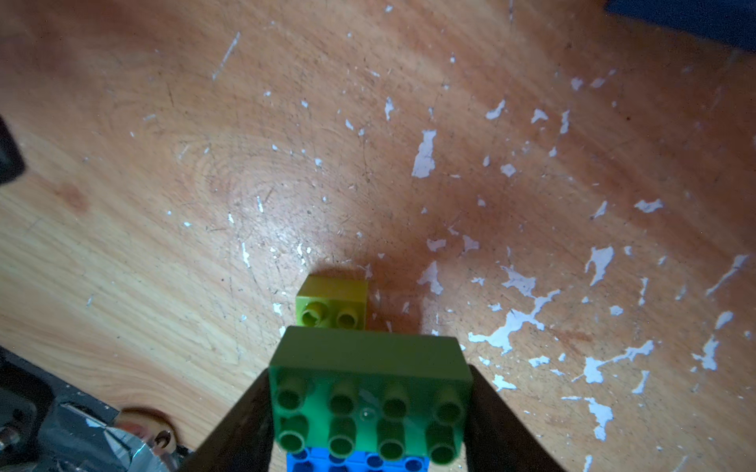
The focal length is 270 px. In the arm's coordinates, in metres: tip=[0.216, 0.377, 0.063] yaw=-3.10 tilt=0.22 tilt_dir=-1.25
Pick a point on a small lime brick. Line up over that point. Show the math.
Small lime brick: pixel (331, 302)
Going straight down, the gripper lands at: (372, 381)
Error right in the image ~ -0.020 m
Error up in the image ~ 0.014 m
Image right, in the arm's axes = (cos(yaw), sin(yaw)) = (cos(-3.10), sin(-3.10)) = (-0.999, -0.042)
Image up, in the arm's axes = (-sin(yaw), cos(yaw)) = (0.042, -0.999)
Move = error right * image right + error up * image up = -0.020 * (-0.999, -0.042) + 0.014 * (0.042, -0.999) = (0.021, -0.013) m
Goal = tip + move = (0.216, 0.377) + (0.021, -0.013) = (0.237, 0.364) m
Length of the move = sqrt(0.021**2 + (-0.013)**2) = 0.025 m
Lined up before the move (within 0.02 m)? 0.025 >= 0.02, so no
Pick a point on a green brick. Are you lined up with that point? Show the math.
Green brick: pixel (368, 363)
Going straight down, the gripper lands at: (372, 381)
Error right in the image ~ -0.001 m
Error up in the image ~ 0.016 m
Image right, in the arm's axes = (cos(yaw), sin(yaw)) = (cos(-3.10), sin(-3.10)) = (-0.999, -0.042)
Image up, in the arm's axes = (-sin(yaw), cos(yaw)) = (0.042, -0.999)
Move = error right * image right + error up * image up = -0.001 * (-0.999, -0.042) + 0.016 * (0.042, -0.999) = (0.002, -0.016) m
Goal = tip + move = (0.216, 0.377) + (0.002, -0.016) = (0.218, 0.361) m
Length of the move = sqrt(0.002**2 + (-0.016)**2) = 0.016 m
Lined up (within 0.02 m)? 0.016 < 0.02, so yes
